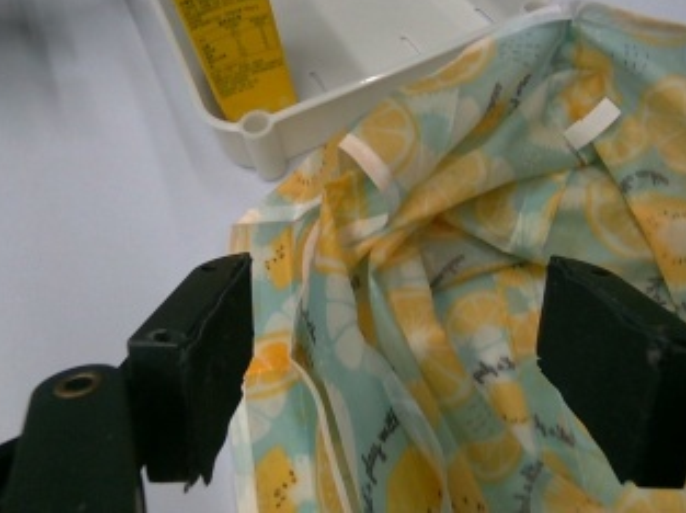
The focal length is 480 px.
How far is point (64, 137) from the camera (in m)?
0.291
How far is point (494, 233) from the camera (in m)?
0.209
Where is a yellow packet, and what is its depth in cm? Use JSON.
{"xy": [226, 14], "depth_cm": 21.9}
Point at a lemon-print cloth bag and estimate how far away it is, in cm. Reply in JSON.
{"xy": [588, 145], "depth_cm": 22.0}
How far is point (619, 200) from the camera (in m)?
0.203
